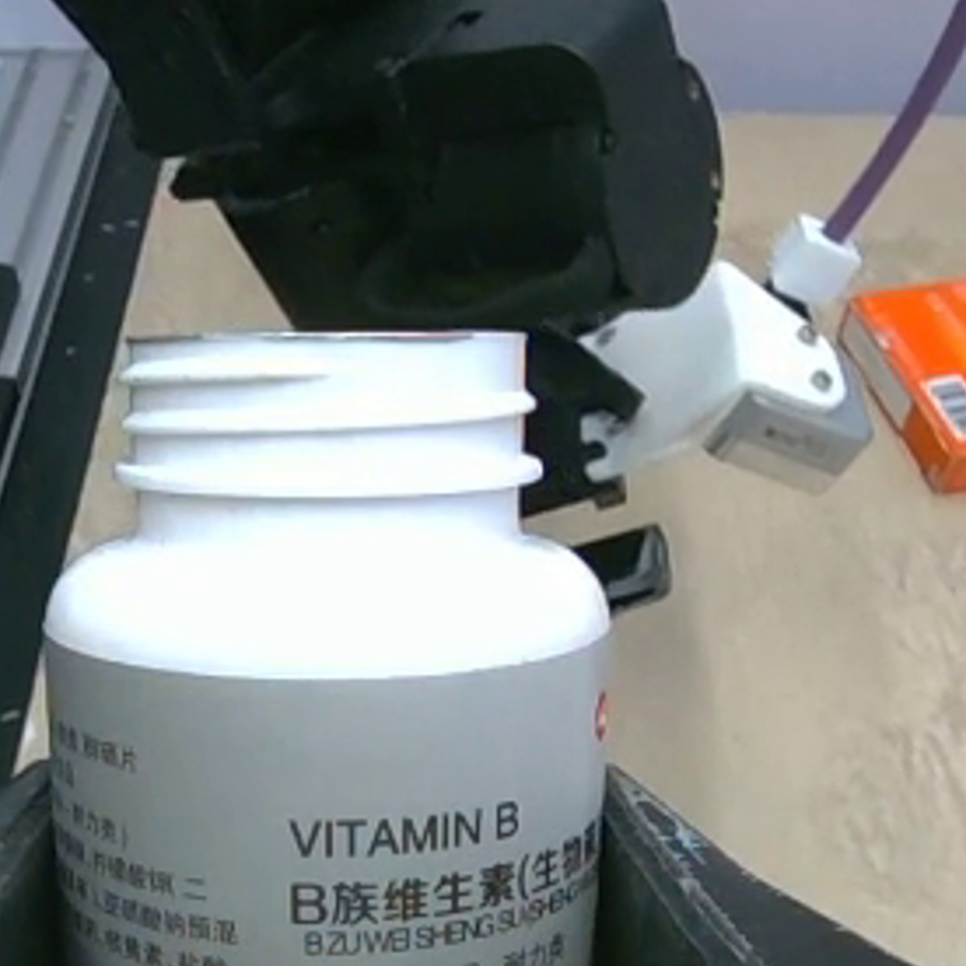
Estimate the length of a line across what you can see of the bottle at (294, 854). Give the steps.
True size ~ 4.5 cm
Endpoints: (57, 854), (596, 854)
Apparent size = 596 - 57 = 539 px
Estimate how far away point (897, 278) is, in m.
0.638
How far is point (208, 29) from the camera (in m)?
0.291
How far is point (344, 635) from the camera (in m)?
0.102
